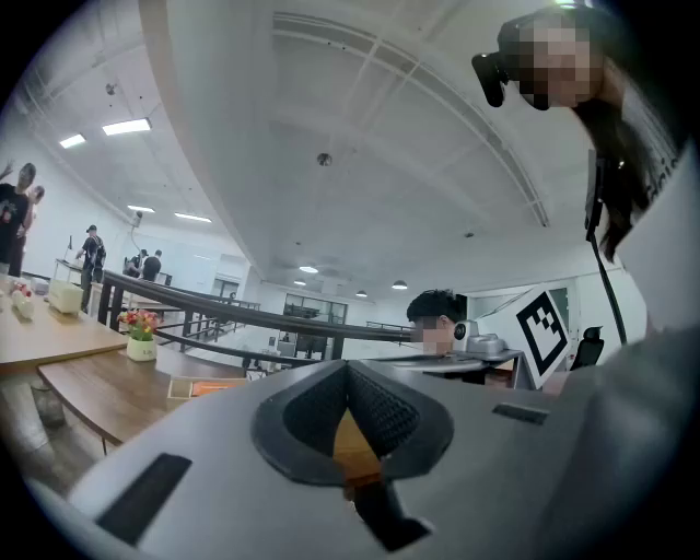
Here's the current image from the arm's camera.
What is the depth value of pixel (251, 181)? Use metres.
1.97 metres

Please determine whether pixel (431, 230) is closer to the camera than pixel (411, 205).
no

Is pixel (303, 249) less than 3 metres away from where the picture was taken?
no

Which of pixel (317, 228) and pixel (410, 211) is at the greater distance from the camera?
pixel (317, 228)

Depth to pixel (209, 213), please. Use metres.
3.25 metres

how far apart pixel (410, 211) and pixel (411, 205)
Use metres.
0.15 metres

